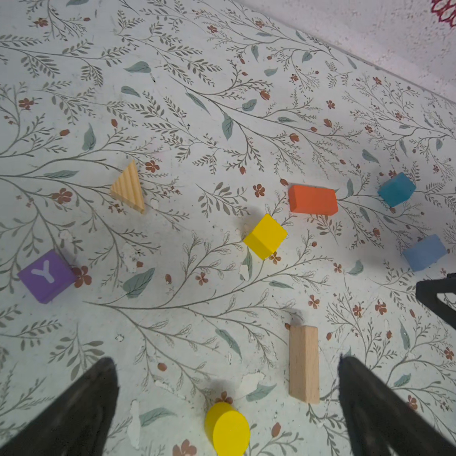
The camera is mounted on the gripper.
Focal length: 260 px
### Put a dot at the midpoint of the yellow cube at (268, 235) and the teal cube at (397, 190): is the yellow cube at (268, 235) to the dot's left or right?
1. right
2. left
2.

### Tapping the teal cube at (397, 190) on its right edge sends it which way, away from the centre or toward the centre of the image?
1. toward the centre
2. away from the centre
1.

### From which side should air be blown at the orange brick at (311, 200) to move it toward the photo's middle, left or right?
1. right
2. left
1.

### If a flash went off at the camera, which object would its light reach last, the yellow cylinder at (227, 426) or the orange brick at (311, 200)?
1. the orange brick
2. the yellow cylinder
1.

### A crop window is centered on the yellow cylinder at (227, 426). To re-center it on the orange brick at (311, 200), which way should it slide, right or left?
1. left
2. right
2.

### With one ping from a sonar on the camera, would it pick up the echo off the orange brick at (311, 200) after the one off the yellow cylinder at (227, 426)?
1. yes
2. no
1.

